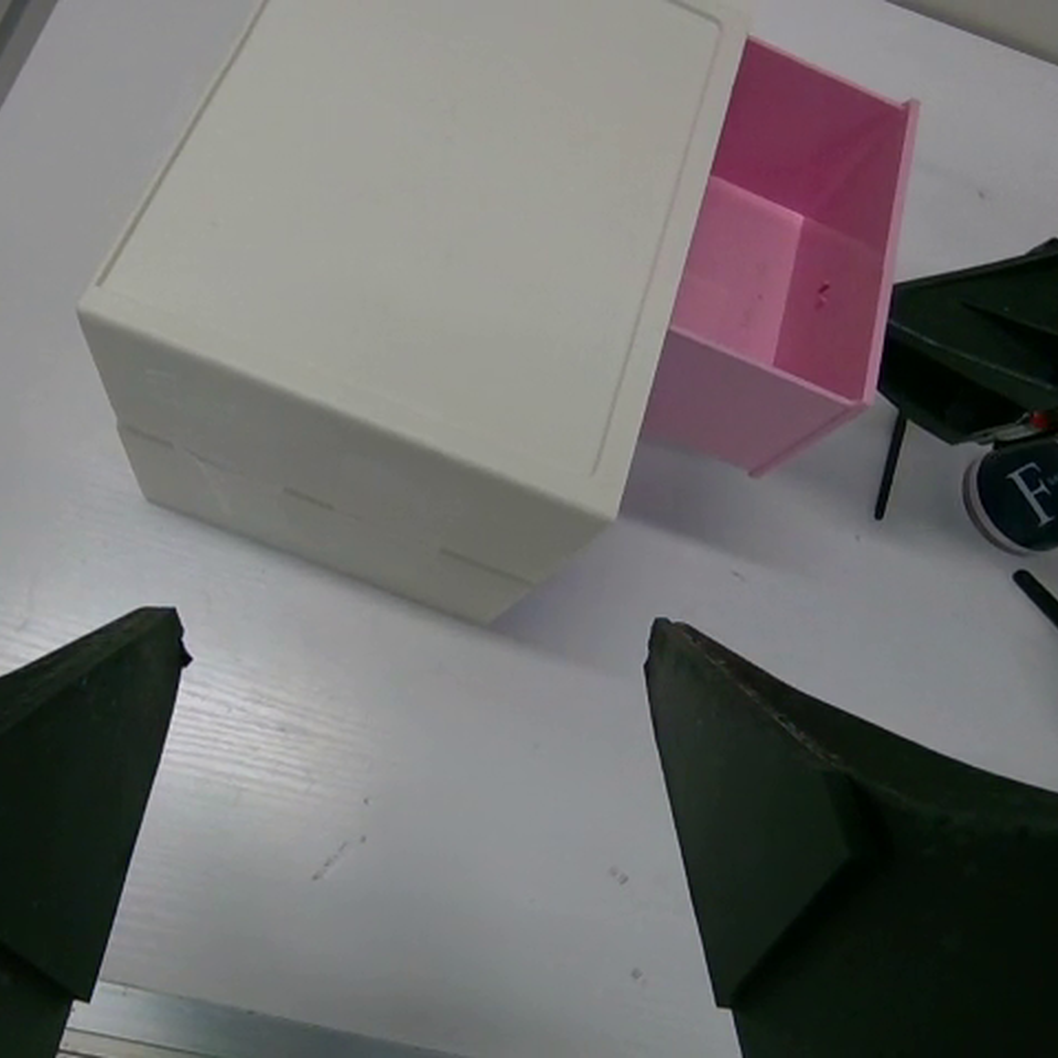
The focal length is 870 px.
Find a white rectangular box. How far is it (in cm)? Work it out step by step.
Position in the image: (378, 309)
Endpoints: (150, 189), (665, 330)
Size in the image = √((665 - 150)² + (330 - 189)²) = 534 px
True size ≈ 16.6 cm
Distance from the camera = focal length · true size / size in the image = 870 · 16.6 / 534 = 27.0 cm
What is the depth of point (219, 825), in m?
0.36
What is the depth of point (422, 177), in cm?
27.9
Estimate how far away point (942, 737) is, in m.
0.43
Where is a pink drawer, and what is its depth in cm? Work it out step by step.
Position in the image: (803, 340)
Endpoints: (742, 465), (847, 82)
Size in the image = √((847 - 742)² + (465 - 82)²) = 397 px
True size ≈ 15.8 cm
Distance from the camera = focal length · true size / size in the image = 870 · 15.8 / 397 = 34.6 cm
